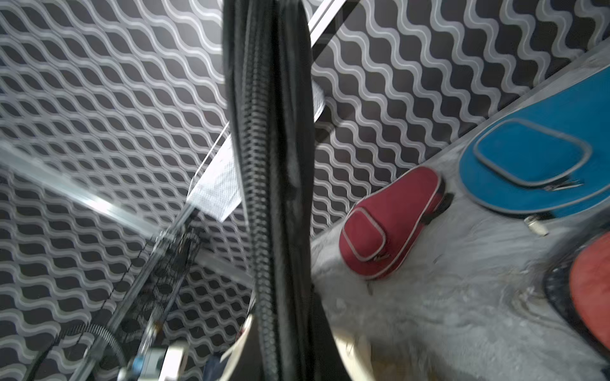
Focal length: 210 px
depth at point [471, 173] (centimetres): 40
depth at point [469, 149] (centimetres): 42
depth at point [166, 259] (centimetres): 76
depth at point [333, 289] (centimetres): 56
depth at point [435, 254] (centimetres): 41
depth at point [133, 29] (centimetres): 46
